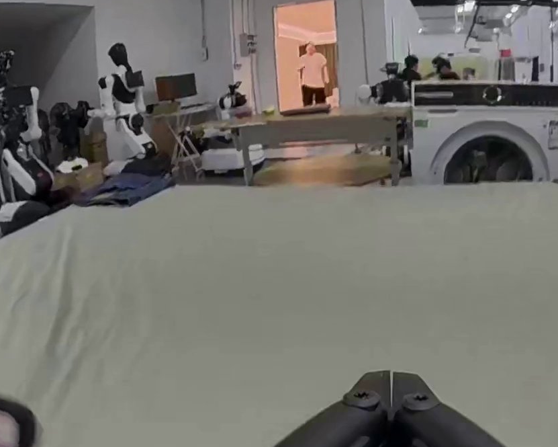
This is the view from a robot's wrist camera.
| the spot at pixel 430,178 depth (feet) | 4.4 |
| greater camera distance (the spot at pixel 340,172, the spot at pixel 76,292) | spot at pixel 340,172 |
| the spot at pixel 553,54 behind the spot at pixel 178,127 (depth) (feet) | 2.9 |
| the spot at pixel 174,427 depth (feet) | 1.1 |
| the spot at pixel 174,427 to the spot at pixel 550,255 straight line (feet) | 1.8 |
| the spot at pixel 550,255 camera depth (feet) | 1.5 |
